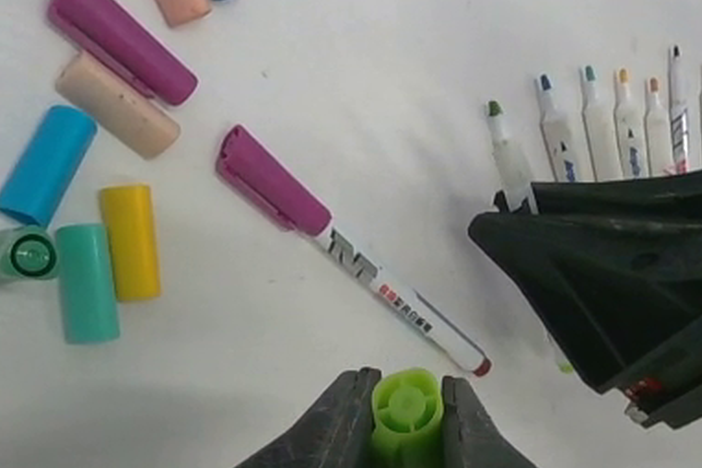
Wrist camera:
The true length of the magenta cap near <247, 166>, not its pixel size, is 0.041 meters.
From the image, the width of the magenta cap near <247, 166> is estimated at 0.014 meters.
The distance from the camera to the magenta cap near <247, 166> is 0.214 meters.
